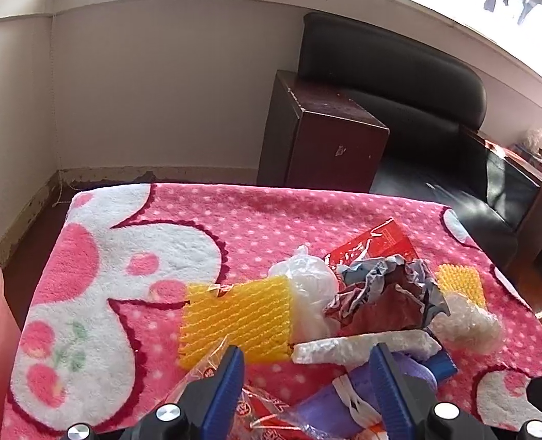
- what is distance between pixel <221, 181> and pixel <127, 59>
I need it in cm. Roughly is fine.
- about 70 cm
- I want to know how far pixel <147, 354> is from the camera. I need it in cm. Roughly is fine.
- about 20 cm
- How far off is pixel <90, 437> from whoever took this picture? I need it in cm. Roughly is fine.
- about 6 cm
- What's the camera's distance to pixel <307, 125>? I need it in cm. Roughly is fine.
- about 58 cm
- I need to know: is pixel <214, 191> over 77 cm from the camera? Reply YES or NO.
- NO
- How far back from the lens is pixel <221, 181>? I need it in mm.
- about 1432 mm
